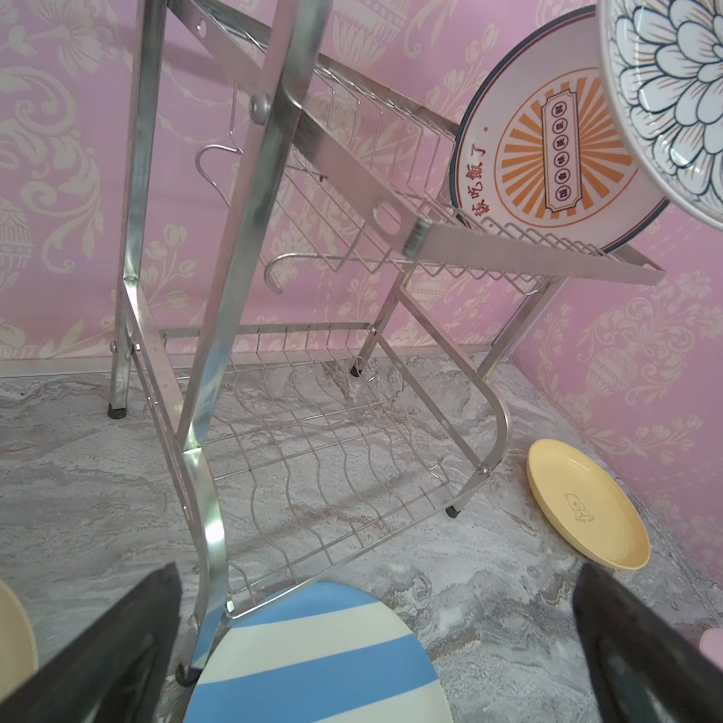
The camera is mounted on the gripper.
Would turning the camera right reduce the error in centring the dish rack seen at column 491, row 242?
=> yes
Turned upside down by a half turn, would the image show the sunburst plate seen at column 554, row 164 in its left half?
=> yes
